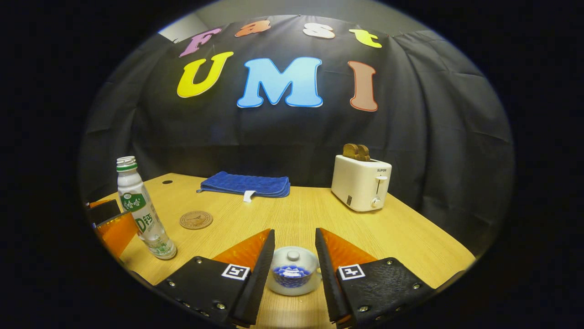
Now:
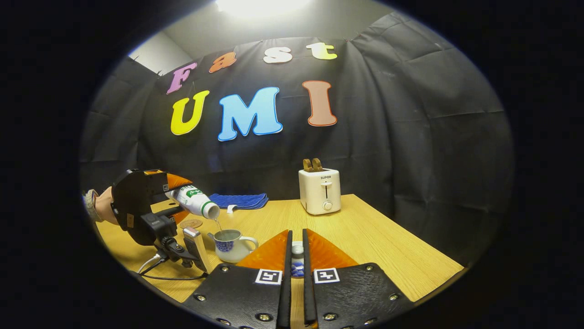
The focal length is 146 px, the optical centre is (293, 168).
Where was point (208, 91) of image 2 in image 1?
[231, 52]
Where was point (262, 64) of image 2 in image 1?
[300, 35]
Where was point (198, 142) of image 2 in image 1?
[209, 106]
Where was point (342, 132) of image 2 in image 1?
[381, 122]
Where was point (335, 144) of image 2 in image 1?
[373, 132]
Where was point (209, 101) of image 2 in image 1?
[231, 63]
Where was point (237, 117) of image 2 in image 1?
[266, 82]
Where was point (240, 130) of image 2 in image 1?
[268, 98]
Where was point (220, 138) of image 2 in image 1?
[239, 103]
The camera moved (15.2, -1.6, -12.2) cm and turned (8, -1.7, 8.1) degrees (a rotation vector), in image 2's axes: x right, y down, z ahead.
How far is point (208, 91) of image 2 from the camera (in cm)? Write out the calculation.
Same point in image 1: (231, 52)
Lens distortion: too large to triangulate
Estimated depth: about 72.9 cm
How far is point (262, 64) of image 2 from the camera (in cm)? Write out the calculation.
Same point in image 1: (300, 35)
Lens distortion: too large to triangulate
Estimated depth: about 72.3 cm
